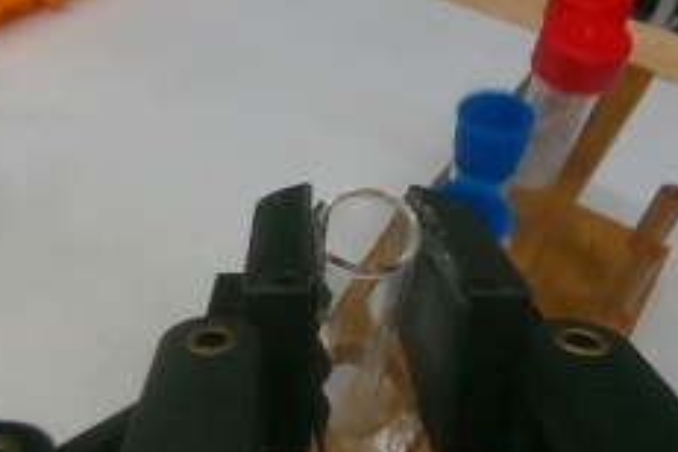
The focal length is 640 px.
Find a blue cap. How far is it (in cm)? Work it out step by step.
Position in the image: (491, 113)
Edge pixels: (455, 132), (525, 141)
Size in the image = sqrt((525 - 455)^2 + (141 - 132)^2) = 71 px
Actual size ≈ 1.4 cm
Depth = focal length * actual size / size in the image = 640 * 1.4 / 71 = 12.6 cm
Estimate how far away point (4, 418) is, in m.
0.225
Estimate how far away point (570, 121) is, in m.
0.159
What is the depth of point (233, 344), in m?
0.071
